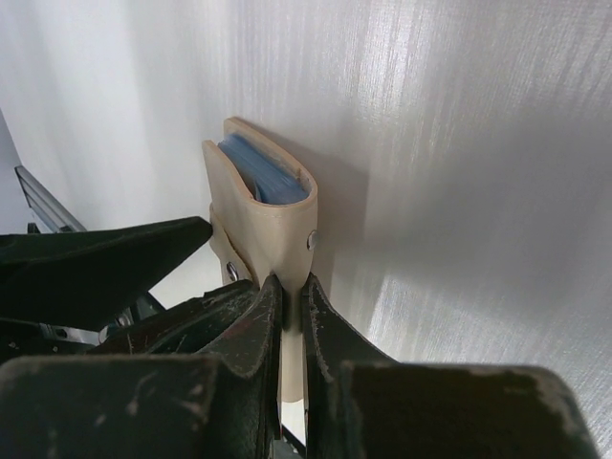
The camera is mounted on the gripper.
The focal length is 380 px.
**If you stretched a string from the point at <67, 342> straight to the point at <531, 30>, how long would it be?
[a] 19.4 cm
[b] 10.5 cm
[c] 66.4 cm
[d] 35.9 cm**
[a]

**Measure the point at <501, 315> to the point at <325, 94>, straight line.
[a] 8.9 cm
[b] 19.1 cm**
[a]

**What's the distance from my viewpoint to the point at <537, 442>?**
3.0 cm

